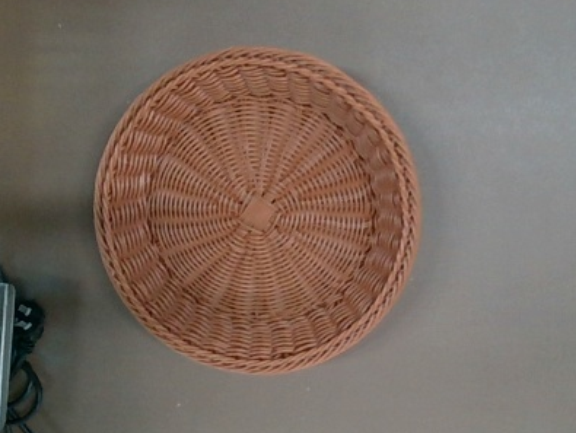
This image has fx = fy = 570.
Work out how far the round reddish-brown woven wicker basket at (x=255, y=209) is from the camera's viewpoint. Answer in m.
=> about 0.546 metres
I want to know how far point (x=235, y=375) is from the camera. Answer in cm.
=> about 58.6 centimetres
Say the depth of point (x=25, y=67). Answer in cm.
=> about 55.6 centimetres
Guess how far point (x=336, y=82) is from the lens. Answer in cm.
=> about 48.6 centimetres
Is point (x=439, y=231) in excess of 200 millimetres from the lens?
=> yes
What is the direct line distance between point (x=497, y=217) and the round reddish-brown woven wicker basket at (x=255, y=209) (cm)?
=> about 23.4 centimetres
